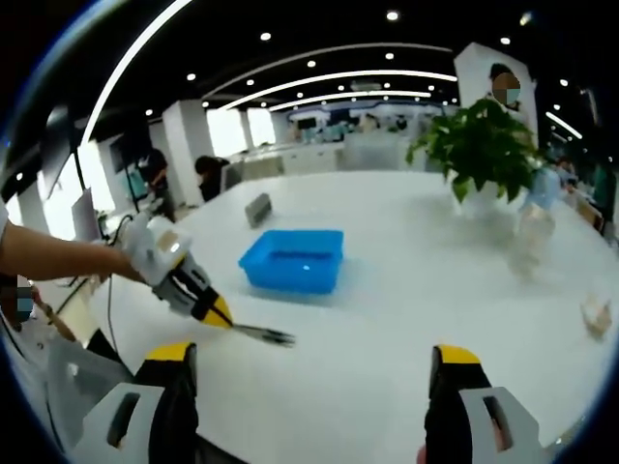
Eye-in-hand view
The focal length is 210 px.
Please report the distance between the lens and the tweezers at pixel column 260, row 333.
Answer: 27.3 centimeters
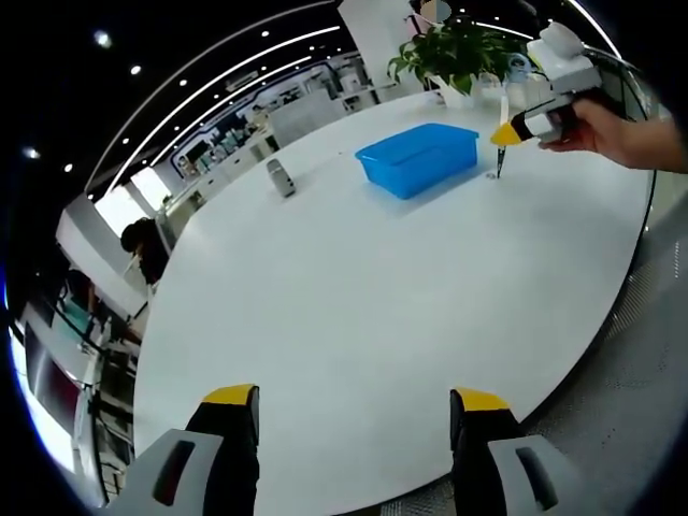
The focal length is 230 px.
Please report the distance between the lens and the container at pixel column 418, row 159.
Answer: 25.2 centimeters
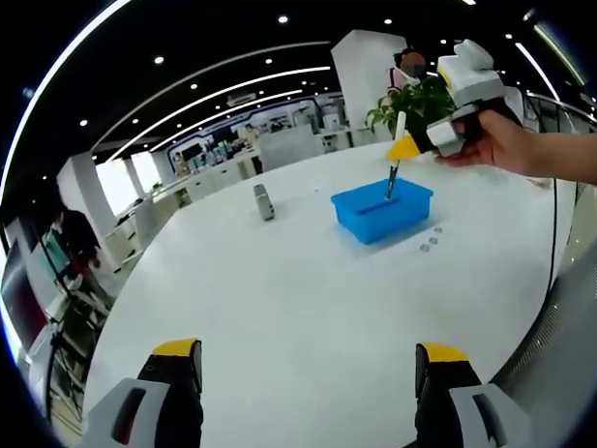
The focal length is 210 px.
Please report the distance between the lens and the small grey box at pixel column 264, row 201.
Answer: 49.0 centimeters
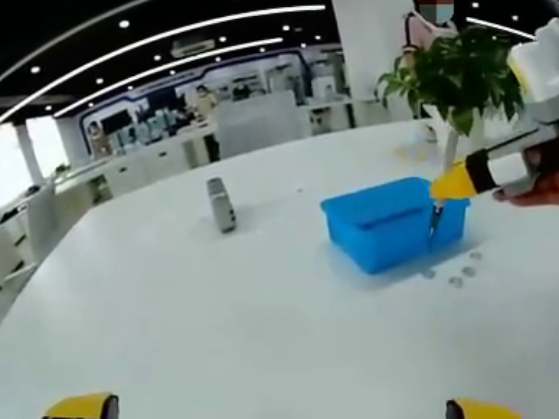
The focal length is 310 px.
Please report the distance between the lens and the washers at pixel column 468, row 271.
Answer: 28.9 centimeters
